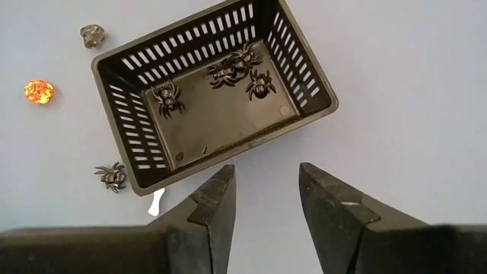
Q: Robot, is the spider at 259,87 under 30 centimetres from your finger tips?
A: Yes
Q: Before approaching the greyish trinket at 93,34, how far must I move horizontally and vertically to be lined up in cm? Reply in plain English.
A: To face the greyish trinket at 93,34 head-on, the hand should translate 15.6 centimetres left and 6.5 centimetres up.
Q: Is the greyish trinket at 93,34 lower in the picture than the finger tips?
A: No.
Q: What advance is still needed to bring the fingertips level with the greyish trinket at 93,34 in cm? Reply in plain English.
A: The along-axis distance from the fingertips to the greyish trinket at 93,34 works out to 16.6 centimetres.
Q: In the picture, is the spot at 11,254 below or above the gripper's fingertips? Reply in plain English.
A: In the picture, the spot at 11,254 is below the gripper's fingertips.
